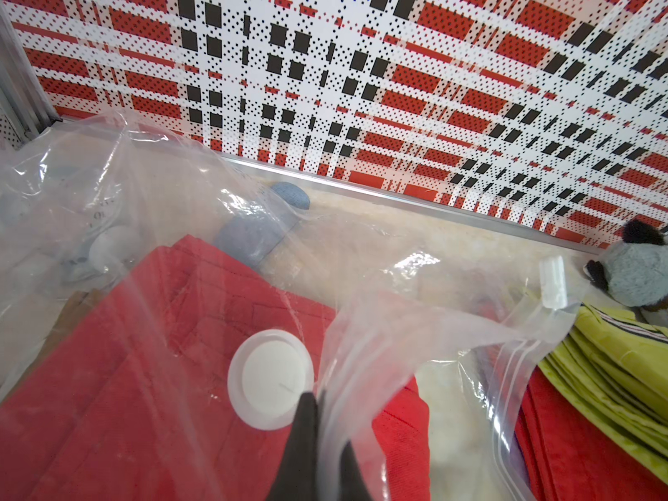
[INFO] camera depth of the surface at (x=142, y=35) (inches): 13.1
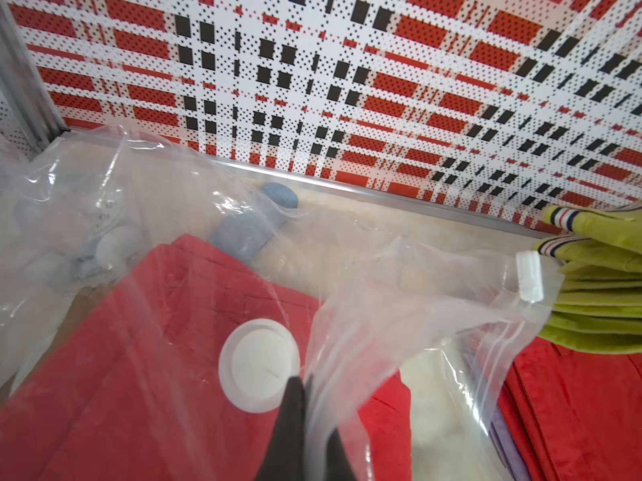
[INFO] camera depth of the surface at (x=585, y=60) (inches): 15.8
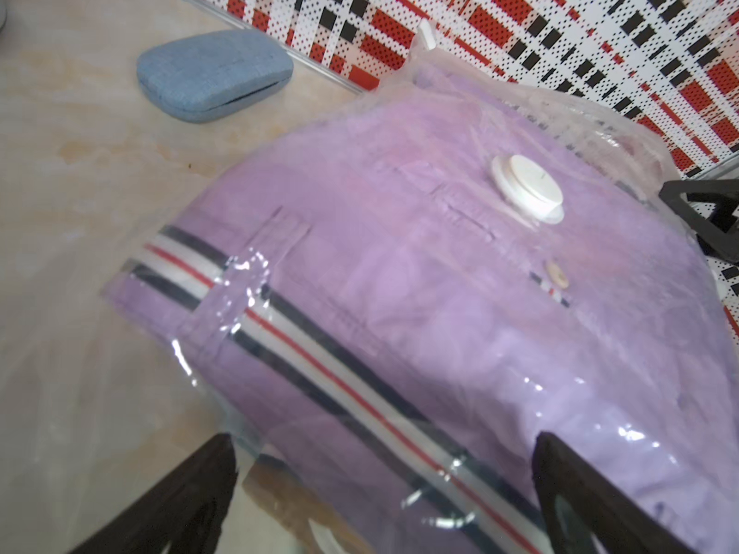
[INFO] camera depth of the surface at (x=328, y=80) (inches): 16.2
